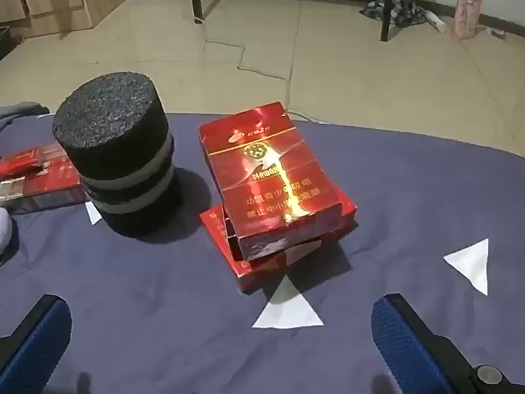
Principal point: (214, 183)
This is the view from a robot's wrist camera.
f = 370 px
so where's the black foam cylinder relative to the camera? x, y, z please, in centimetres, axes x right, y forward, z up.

(-5.6, 19.7, 3.3)

